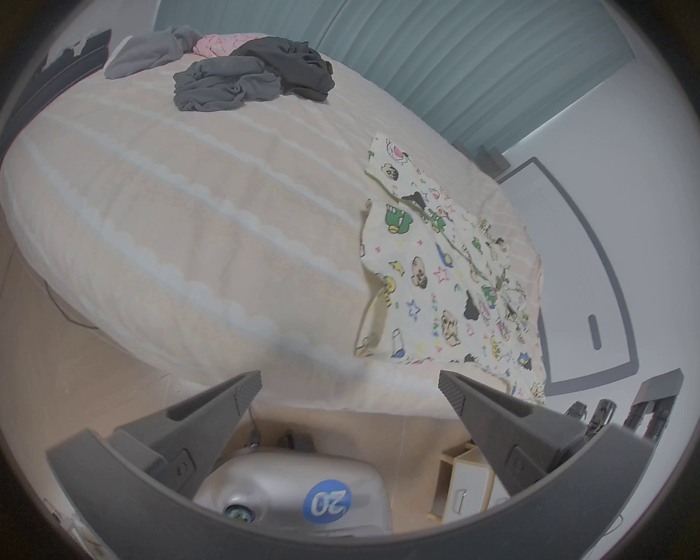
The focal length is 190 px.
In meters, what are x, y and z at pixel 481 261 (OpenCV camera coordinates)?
(0.306, -0.042, 0.381)

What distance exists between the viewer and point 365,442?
52.4 centimetres

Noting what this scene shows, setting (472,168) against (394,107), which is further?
(472,168)

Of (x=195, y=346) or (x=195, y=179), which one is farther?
(x=195, y=179)

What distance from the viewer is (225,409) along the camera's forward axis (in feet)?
0.20

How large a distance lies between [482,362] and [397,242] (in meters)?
0.24

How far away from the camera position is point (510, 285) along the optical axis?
0.46m

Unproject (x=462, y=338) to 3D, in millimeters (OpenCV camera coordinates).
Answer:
(168, 86, 248)

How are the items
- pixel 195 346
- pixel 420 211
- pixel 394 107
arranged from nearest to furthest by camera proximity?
1. pixel 195 346
2. pixel 420 211
3. pixel 394 107

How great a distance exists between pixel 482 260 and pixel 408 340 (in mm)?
328

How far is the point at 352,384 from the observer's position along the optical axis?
16.5 centimetres

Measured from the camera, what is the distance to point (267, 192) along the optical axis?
0.590 ft

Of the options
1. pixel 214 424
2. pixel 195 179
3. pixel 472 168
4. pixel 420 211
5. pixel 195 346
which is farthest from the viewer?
pixel 472 168

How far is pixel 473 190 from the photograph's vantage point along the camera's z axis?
0.69 metres

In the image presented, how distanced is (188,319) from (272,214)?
0.12 meters

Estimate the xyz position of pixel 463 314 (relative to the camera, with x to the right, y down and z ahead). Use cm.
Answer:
(18.2, 5.5, 27.2)

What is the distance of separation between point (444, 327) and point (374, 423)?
0.56 meters

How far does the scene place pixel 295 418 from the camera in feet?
1.52

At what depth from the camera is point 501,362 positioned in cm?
29.0

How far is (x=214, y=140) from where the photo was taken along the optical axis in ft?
0.55

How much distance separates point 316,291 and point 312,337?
0.04m

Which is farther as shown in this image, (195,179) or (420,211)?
(420,211)

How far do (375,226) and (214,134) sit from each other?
0.780 ft
